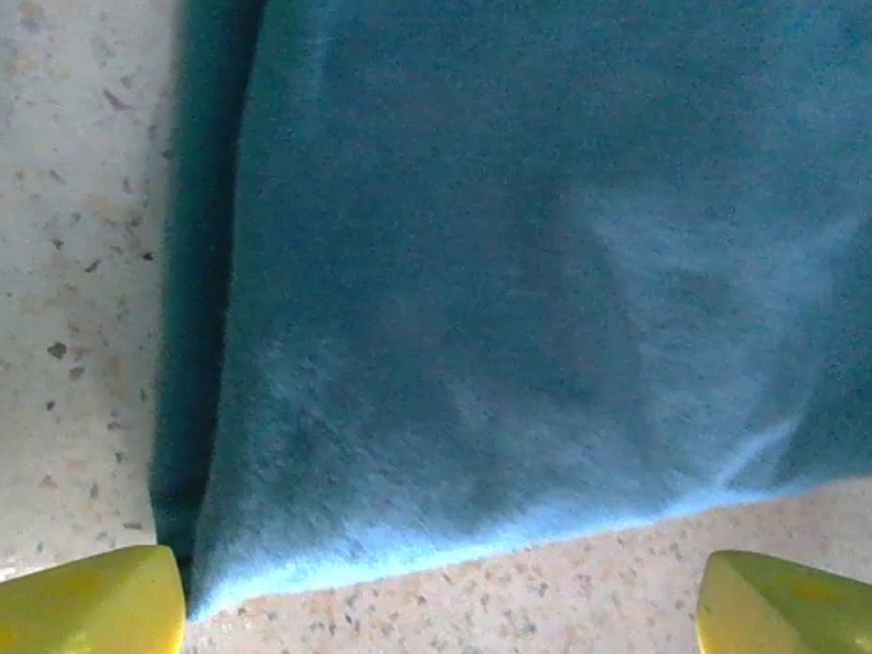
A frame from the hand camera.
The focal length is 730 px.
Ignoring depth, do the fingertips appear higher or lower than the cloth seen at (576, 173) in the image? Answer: The fingertips are lower in the image.
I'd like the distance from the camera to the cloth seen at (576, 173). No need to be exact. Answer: 6in.
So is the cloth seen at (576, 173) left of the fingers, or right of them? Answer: Right.
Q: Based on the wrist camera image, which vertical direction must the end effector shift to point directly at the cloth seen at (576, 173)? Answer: Up, as the camera sees it.
